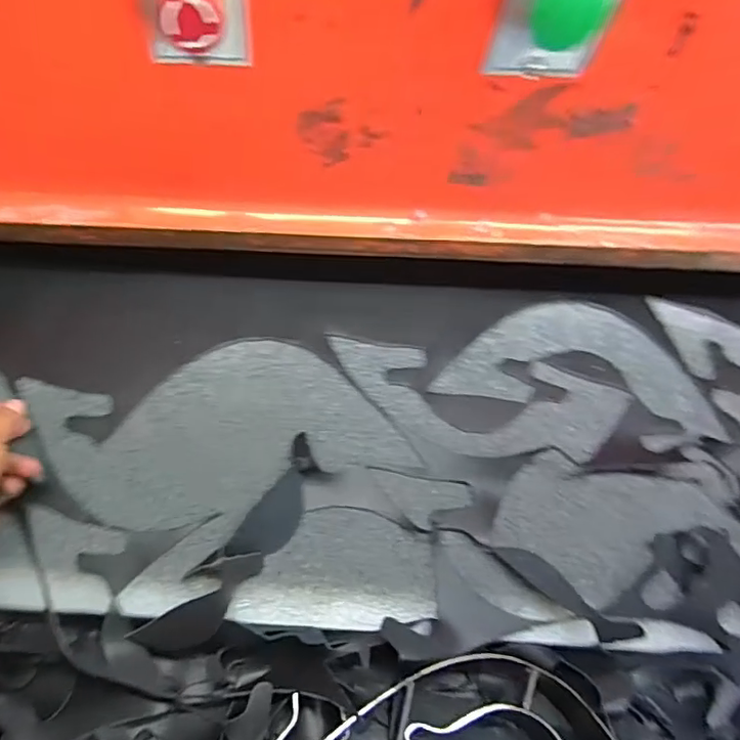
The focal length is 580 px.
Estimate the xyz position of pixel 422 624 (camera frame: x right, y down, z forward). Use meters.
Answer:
(0.039, 0.197, 0.430)

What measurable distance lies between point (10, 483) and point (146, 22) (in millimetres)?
324

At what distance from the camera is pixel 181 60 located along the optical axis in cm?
40.3

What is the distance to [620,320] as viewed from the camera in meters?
0.603

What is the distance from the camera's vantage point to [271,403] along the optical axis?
1.665 feet

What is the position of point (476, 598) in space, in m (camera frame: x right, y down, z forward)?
(0.082, 0.183, 0.455)

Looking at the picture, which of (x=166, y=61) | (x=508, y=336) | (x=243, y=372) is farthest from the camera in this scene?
(x=508, y=336)

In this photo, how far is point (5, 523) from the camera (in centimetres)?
41.4

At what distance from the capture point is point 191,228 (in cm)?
51.0

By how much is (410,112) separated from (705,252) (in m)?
0.283

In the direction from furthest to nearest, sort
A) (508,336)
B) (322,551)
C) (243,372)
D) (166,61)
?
(508,336), (243,372), (322,551), (166,61)

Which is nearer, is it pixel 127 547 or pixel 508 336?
pixel 127 547

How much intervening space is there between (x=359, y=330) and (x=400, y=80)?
0.198 meters

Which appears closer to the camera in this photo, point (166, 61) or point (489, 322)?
point (166, 61)

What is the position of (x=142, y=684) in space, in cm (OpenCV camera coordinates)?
(-17.0, 23.7, 38.5)

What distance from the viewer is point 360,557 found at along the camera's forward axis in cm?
45.8

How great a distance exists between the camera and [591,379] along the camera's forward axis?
56.7cm

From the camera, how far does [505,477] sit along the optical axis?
510mm

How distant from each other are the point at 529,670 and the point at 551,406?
0.229 m

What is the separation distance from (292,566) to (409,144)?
329mm

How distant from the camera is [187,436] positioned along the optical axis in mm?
486

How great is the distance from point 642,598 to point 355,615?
0.229 meters

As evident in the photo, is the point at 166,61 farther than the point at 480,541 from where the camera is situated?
No
